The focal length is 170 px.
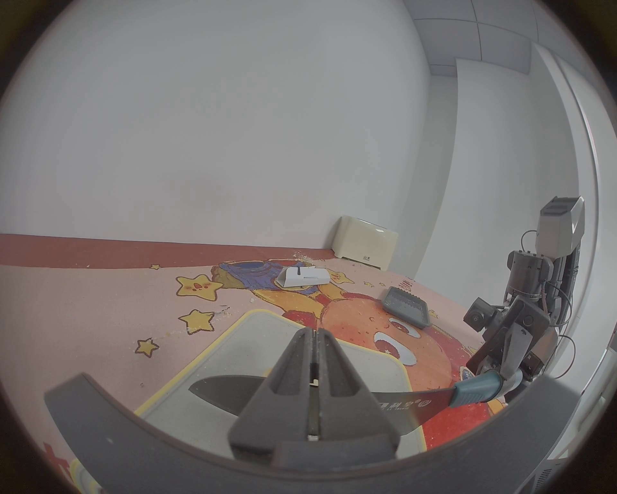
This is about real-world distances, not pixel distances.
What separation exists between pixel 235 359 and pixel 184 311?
0.081 m

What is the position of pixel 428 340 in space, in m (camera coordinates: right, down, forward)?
(0.206, 0.162, 0.228)

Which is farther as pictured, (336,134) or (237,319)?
(336,134)

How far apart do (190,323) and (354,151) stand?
0.698 m

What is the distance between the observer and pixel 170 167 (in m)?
0.231

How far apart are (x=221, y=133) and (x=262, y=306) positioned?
13.14 inches

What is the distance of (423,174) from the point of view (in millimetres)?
1084

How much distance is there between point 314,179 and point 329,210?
0.144 metres

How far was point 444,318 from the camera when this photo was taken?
0.331 metres

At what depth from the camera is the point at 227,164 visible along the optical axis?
30.8 cm

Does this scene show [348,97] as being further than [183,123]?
Yes

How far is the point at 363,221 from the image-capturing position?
590 mm

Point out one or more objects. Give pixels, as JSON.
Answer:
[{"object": "blade", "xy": [406, 404]}]

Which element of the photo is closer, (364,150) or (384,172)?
(364,150)

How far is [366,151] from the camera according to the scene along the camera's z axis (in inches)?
24.88

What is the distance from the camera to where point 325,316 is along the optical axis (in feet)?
0.756

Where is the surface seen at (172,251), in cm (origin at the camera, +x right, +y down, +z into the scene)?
(-24.9, 0.9, 25.0)

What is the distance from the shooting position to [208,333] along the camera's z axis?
0.441ft
